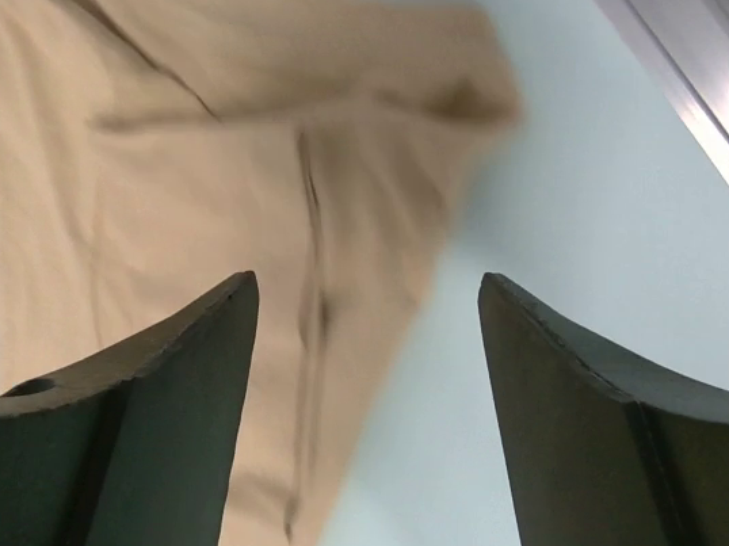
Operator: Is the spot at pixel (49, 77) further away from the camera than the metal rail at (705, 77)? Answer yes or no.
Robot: yes
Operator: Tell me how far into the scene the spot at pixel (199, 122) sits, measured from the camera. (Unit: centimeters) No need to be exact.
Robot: That's 21 cm.
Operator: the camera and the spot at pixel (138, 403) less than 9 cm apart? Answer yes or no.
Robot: yes
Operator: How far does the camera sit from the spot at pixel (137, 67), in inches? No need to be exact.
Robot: 8 in, roughly.
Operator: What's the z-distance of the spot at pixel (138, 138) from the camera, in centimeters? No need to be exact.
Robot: About 22 cm from the camera.
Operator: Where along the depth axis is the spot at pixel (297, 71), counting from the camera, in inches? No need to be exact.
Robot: It's about 7 in away.
